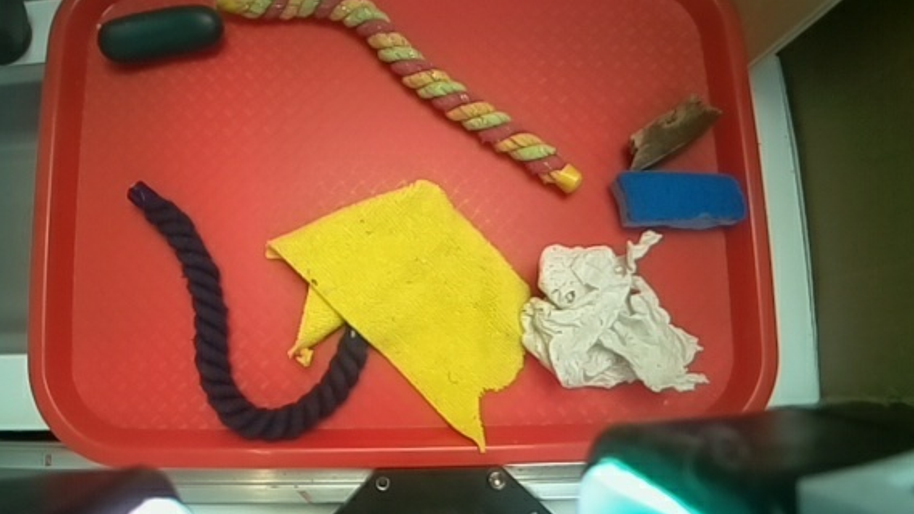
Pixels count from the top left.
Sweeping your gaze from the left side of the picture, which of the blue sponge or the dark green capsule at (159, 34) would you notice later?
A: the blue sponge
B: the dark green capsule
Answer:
A
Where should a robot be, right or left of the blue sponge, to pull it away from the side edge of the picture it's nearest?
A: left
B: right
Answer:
A
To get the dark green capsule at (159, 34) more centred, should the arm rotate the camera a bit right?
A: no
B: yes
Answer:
A
